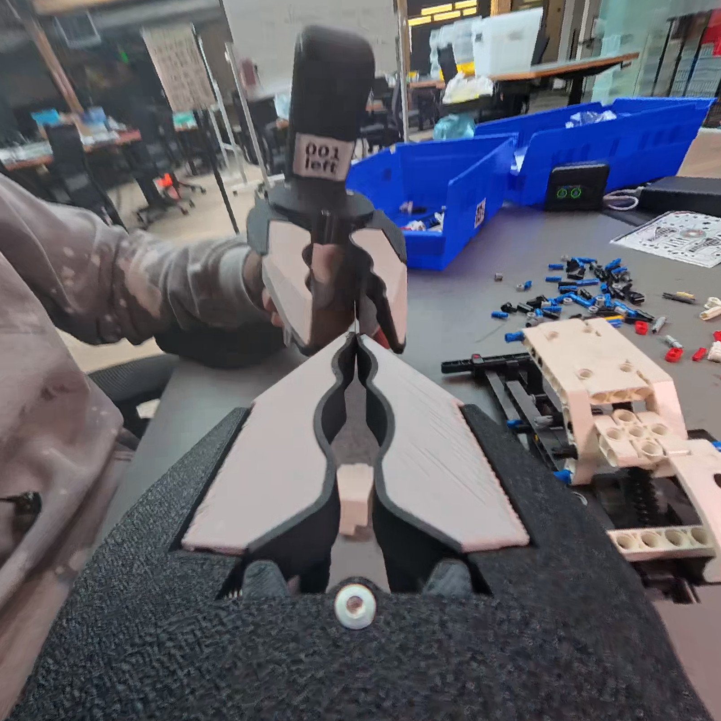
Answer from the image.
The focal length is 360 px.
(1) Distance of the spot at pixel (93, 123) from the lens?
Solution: I'd estimate 422.7 centimeters.
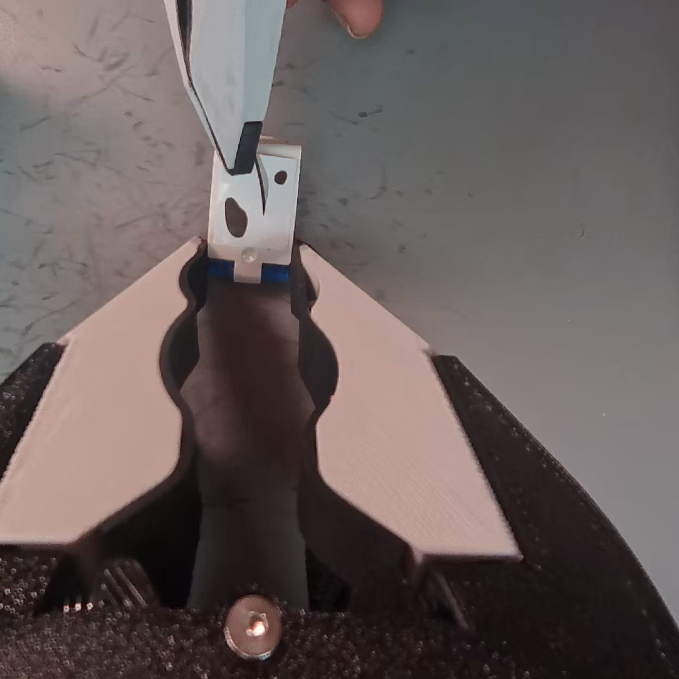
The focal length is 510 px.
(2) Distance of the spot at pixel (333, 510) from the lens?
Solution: I'd estimate 7.2 centimeters.
